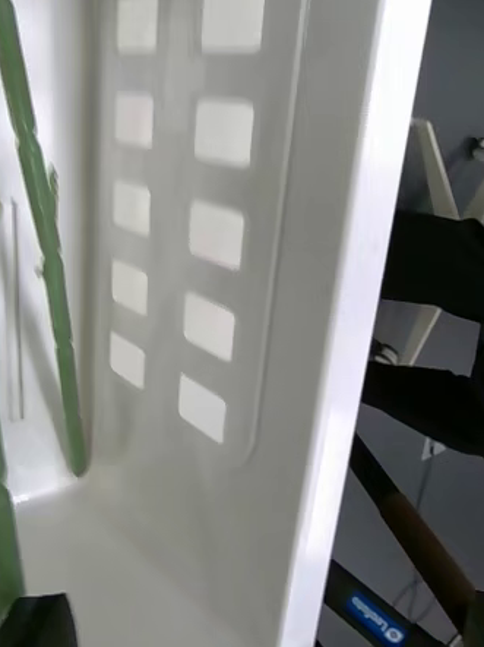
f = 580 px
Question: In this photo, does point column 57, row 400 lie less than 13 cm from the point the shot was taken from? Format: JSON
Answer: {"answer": false}

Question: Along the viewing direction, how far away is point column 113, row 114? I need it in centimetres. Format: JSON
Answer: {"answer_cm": 17.7}

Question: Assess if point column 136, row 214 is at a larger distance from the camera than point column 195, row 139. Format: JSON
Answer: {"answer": true}

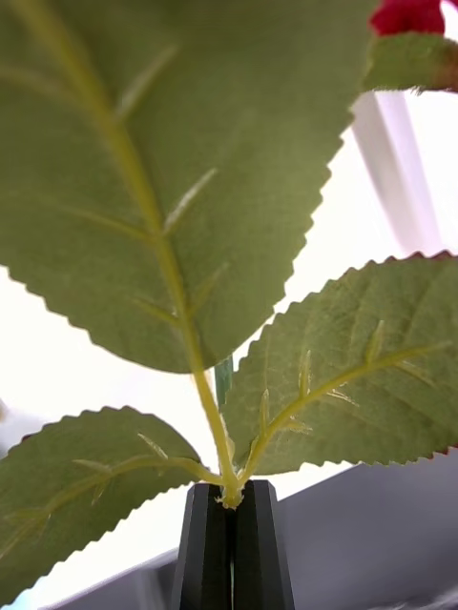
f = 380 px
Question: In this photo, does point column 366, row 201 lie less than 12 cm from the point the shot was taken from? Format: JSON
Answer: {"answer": false}

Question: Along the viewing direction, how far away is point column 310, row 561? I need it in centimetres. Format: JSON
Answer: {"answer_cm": 41.9}

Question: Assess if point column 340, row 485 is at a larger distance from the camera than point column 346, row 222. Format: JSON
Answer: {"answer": true}

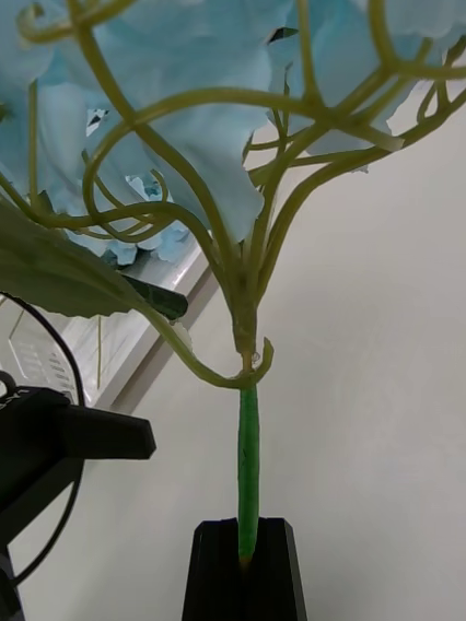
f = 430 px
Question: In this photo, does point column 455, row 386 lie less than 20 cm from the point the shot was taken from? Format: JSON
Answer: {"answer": false}

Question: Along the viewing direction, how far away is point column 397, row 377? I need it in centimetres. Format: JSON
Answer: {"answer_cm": 33.3}

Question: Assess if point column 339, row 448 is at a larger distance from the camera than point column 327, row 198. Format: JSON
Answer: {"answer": false}

